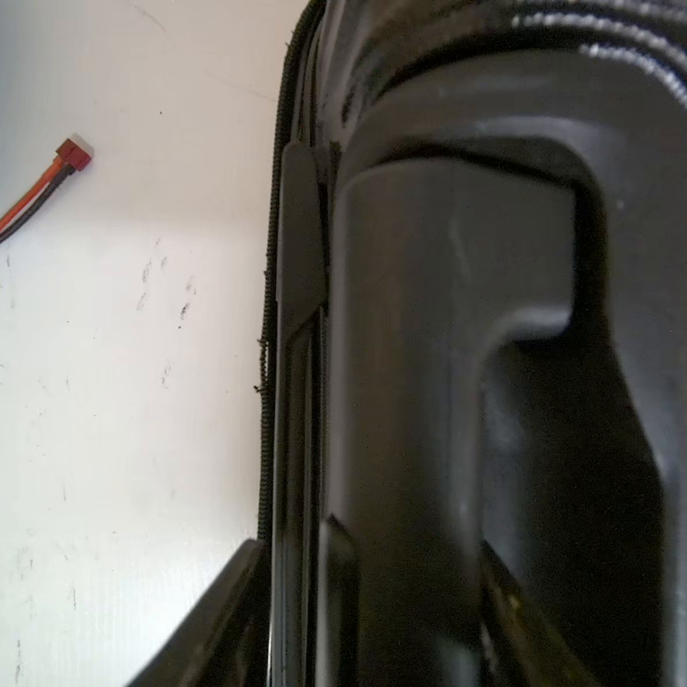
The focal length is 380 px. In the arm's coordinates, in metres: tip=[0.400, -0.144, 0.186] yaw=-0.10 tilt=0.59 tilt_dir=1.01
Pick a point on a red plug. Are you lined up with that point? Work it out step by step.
Red plug: at (72, 153)
Going straight down, the gripper lands at: (296, 435)
Gap right in the image ≈ -0.127 m
Gap up in the image ≈ 0.158 m
Image right, in the arm's axes = (cos(yaw), sin(yaw)) = (cos(-0.10), sin(-0.10)) = (0.995, -0.100)
Image up, in the arm's axes = (-sin(yaw), cos(yaw)) = (0.100, 0.995)
Move = gap right * image right + gap up * image up = -0.127 * (0.995, -0.100) + 0.158 * (0.100, 0.995) = (-0.111, 0.170) m
Goal = tip + move = (0.400, -0.144) + (-0.111, 0.170) = (0.289, 0.026) m
Length of the move = sqrt((-0.111)^2 + 0.170^2) = 0.203 m
Lined up (within 0.02 m)? 0.203 >= 0.02, so no
